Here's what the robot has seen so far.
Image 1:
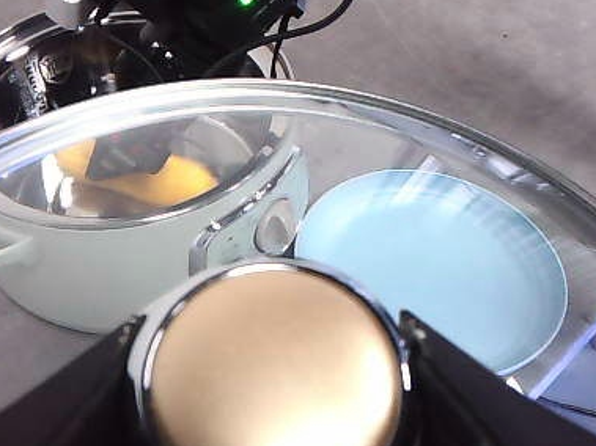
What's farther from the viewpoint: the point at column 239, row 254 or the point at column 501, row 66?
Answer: point at column 501, row 66
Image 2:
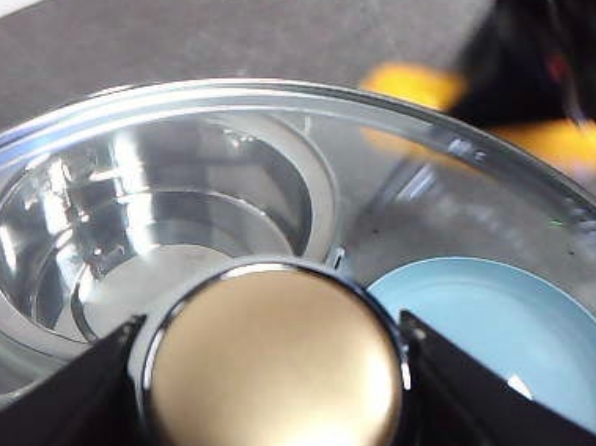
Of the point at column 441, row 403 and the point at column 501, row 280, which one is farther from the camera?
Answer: point at column 501, row 280
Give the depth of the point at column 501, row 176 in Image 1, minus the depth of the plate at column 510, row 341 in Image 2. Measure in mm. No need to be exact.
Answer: -331
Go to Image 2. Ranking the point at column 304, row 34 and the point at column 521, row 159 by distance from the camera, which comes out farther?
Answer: point at column 304, row 34
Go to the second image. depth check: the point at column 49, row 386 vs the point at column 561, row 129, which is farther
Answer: point at column 561, row 129
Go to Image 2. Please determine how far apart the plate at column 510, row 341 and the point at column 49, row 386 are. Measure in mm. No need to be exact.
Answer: 472
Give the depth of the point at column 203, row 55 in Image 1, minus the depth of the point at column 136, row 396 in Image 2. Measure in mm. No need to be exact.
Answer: 350
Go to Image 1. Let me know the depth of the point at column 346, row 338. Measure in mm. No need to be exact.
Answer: 107
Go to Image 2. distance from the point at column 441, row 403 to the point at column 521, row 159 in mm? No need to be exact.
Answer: 105
